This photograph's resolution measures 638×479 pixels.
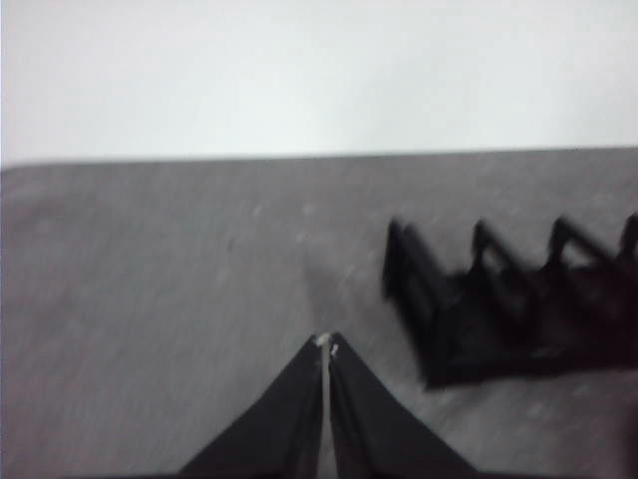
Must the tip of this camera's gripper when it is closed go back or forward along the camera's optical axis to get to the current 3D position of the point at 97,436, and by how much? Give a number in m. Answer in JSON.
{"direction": "forward", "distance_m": 0.159}

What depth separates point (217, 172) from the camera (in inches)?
26.18

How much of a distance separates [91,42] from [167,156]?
180mm

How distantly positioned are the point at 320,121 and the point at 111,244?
373mm

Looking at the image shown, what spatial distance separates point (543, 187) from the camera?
25.44 inches

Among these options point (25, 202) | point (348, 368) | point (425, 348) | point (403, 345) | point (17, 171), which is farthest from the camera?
point (17, 171)

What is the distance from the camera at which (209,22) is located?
0.623 metres

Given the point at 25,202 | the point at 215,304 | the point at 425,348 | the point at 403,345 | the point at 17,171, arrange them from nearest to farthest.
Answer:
the point at 425,348
the point at 403,345
the point at 215,304
the point at 25,202
the point at 17,171

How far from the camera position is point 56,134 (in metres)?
0.670

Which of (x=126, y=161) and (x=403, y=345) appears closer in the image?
(x=403, y=345)

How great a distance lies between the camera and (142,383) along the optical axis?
0.319 m

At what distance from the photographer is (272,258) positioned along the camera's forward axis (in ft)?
1.522

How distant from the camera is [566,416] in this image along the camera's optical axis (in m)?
0.305

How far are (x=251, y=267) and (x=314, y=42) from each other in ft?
1.243

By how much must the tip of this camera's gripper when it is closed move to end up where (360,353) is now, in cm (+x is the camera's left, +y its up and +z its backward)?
(-2.5, -5.8, -22.6)

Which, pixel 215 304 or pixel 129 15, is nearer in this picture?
pixel 215 304

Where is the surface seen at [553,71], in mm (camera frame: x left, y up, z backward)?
(-362, 269, -726)

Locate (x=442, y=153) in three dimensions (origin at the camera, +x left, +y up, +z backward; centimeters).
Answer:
(-19.4, 14.6, -76.1)

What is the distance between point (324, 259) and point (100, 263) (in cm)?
22.2

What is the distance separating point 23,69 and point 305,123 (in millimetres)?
396

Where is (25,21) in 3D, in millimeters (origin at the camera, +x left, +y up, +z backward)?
(395, 287, -592)

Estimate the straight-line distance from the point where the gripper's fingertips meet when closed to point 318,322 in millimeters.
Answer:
260

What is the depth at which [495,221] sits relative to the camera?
552mm

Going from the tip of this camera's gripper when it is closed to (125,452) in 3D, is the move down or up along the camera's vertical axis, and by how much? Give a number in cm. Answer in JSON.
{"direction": "down", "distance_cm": 9.8}

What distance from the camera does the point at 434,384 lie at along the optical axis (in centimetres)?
31.8

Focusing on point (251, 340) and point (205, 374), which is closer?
point (205, 374)

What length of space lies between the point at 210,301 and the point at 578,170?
602 mm
